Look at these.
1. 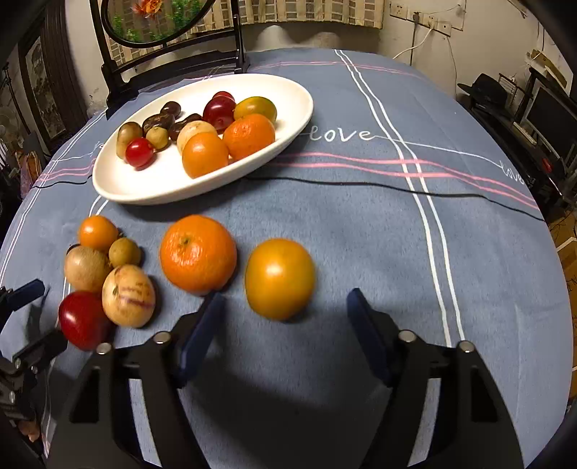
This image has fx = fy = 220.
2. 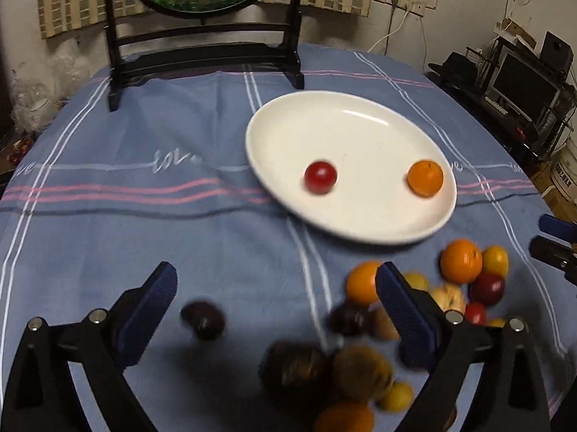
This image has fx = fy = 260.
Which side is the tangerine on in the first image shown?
Left.
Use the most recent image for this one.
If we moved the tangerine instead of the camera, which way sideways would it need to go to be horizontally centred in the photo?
Left.
